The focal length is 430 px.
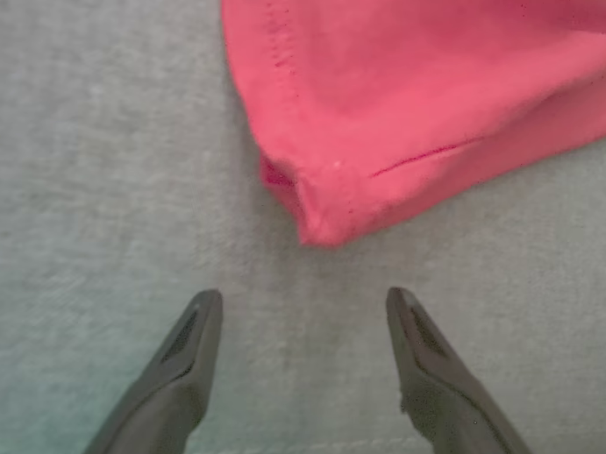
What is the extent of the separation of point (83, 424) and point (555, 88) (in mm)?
170

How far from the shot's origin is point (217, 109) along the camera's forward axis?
0.11 m

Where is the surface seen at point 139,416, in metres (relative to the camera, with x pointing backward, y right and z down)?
(-0.067, -0.027, 0.031)

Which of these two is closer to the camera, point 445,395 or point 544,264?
point 445,395

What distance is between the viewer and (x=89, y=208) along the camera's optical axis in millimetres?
89

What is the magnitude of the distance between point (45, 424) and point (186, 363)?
1.21 inches

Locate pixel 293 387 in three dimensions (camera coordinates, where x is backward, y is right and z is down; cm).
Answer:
(-10.4, -0.2, 4.0)

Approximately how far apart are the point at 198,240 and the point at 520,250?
11.4 centimetres

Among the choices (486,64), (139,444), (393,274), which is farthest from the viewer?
(486,64)

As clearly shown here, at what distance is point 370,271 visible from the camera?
0.392 ft

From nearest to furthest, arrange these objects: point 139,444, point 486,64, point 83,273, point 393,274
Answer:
point 139,444
point 83,273
point 393,274
point 486,64

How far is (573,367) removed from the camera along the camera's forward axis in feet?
0.51

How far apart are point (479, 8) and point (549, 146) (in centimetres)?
6.1

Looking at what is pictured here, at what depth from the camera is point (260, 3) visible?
119 mm

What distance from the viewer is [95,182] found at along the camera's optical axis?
91mm

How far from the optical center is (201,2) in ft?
0.37

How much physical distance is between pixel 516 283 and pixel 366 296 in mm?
64

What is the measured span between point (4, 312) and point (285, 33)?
0.311 ft

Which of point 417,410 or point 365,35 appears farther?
point 365,35

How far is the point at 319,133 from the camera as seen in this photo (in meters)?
0.11

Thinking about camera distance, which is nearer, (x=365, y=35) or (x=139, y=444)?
(x=139, y=444)

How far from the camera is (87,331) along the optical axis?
8.4 centimetres

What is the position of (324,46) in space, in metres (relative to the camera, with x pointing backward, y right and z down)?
(-0.122, 0.006, -0.049)
